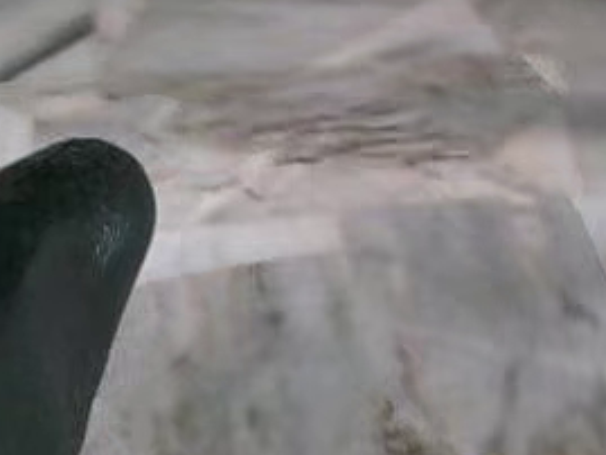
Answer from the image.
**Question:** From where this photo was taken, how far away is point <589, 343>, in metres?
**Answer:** Depth: 1.035m.

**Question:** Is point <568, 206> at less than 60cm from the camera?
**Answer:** no

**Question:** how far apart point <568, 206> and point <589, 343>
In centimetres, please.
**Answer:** approx 21.4cm

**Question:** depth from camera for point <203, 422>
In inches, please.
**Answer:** Its depth is about 38.7in.

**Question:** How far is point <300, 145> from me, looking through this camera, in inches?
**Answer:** Roughly 50.0in.

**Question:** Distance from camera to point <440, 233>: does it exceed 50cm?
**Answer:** yes

